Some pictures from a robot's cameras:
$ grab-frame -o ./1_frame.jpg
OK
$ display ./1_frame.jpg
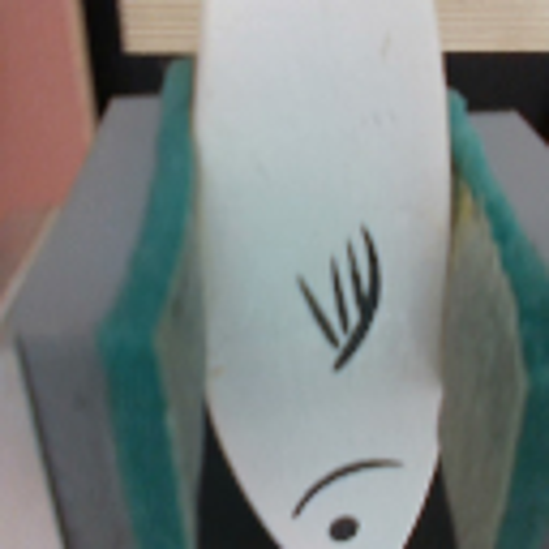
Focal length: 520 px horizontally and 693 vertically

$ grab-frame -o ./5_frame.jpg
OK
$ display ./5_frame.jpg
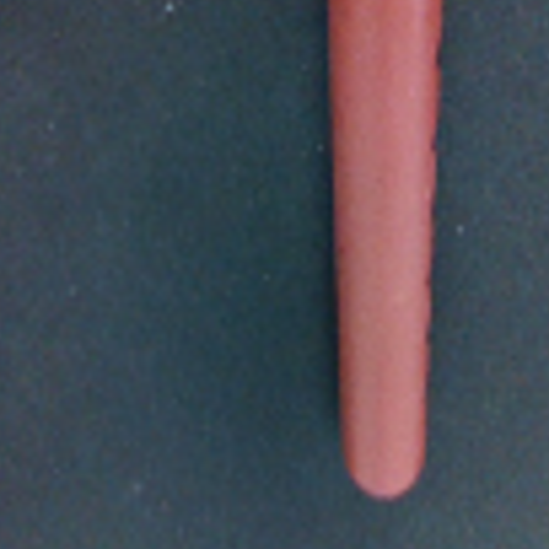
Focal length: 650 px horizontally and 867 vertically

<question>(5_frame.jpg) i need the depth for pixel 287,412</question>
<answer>0.157 m</answer>
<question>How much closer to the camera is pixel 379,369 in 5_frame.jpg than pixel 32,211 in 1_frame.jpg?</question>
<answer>0.081 m</answer>
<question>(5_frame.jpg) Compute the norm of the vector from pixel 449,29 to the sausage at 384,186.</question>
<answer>0.026 m</answer>
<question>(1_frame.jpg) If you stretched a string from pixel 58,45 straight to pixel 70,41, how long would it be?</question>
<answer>0.005 m</answer>
